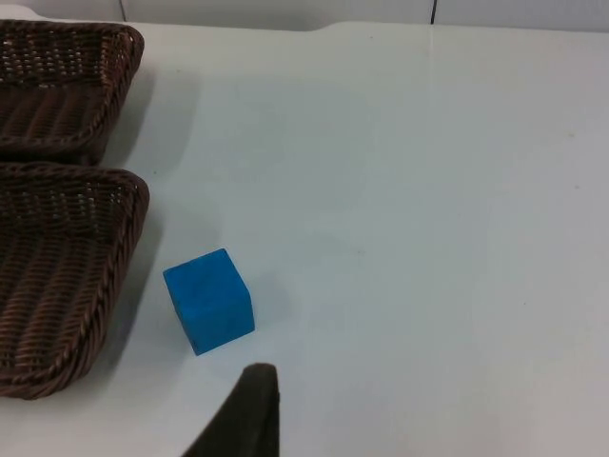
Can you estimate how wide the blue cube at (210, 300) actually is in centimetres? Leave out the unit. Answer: 5.2
